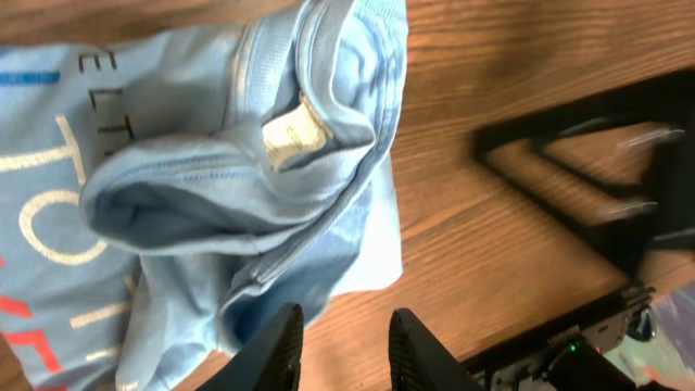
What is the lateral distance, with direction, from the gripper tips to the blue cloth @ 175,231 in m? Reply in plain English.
0.080m left.
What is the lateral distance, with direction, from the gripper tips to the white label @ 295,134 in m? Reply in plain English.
0.026m left.
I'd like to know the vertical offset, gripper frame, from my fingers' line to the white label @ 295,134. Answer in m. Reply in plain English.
The white label @ 295,134 is 0.020m up.
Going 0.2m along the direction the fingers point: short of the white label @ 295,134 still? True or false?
False.
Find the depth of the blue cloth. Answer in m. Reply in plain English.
0.163m from the camera.
